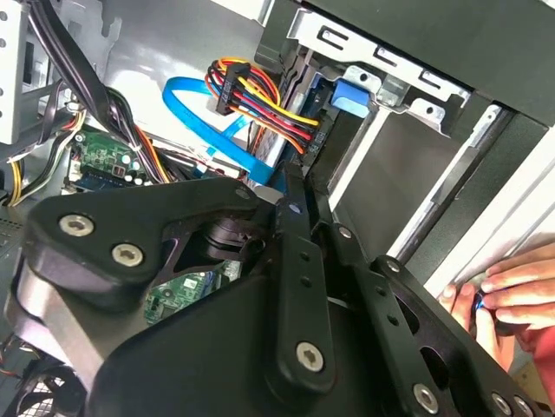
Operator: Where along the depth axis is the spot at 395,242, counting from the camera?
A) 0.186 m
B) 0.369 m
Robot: A) 0.186 m
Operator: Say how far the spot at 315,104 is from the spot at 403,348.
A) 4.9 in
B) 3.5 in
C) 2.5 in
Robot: A) 4.9 in
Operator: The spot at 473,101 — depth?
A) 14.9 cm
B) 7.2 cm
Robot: A) 14.9 cm
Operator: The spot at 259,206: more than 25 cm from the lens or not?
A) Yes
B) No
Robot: B) No
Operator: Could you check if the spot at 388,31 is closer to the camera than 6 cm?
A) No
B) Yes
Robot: A) No
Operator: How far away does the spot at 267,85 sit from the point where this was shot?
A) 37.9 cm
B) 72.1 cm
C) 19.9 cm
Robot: C) 19.9 cm
